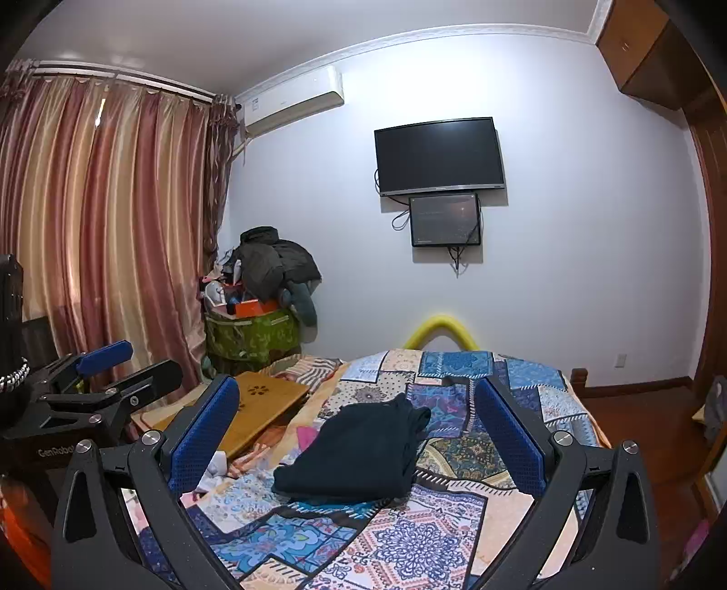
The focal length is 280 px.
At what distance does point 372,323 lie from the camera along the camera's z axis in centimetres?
182.4

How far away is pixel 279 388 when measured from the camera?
39.02 inches

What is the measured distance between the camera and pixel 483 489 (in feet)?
1.31

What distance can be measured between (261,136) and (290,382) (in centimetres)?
190.2

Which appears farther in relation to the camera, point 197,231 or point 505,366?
point 197,231

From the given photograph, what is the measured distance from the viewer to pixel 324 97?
1.51m

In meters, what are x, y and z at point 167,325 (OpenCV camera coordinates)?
(-1.206, 0.157, 1.511)

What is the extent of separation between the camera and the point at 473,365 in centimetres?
87.7

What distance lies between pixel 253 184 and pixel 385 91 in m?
1.22

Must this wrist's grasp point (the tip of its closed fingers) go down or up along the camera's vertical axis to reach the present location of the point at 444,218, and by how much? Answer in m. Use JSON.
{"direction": "up", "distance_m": 0.485}

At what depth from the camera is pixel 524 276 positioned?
1.38m

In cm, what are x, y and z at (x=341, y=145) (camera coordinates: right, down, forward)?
(-9.7, -102.3, 165.5)

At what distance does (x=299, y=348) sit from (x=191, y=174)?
5.189ft

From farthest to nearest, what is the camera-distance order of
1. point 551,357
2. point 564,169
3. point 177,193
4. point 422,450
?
point 177,193
point 551,357
point 564,169
point 422,450

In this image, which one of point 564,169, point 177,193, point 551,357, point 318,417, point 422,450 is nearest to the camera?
point 422,450

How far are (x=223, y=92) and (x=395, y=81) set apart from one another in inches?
57.44

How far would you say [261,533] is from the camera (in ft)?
1.08

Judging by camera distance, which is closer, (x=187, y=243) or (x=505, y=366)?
(x=505, y=366)

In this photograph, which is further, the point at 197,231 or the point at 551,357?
the point at 197,231

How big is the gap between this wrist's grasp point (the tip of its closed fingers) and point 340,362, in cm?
113.0

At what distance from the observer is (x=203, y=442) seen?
0.08 meters

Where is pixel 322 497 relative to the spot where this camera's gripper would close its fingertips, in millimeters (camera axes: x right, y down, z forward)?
(-60, 312, 279)

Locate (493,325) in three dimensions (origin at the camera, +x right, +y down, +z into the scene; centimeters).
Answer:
(80.7, 14.4, 151.2)

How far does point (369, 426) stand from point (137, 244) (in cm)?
169.4

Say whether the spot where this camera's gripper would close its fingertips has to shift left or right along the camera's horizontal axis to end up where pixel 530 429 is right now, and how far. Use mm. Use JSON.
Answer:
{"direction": "right", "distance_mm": 58}

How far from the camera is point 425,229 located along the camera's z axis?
1495mm

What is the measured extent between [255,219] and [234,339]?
3.136ft
